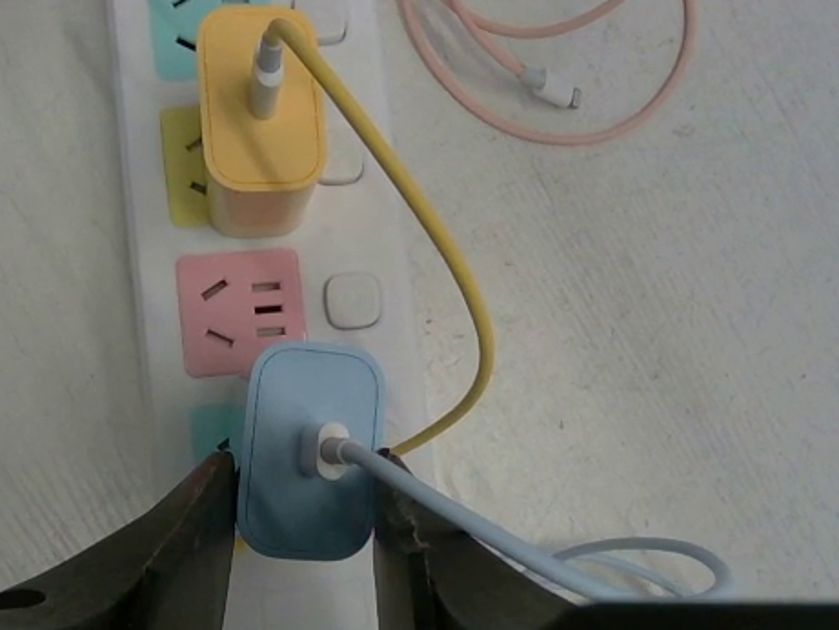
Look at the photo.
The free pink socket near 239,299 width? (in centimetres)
3.3 cm.
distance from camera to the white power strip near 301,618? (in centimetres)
19.7 cm.
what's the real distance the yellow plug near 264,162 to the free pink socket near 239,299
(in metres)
0.047 m.
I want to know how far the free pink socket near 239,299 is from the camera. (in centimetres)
19.5 cm.
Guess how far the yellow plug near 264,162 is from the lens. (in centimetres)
15.8 cm.
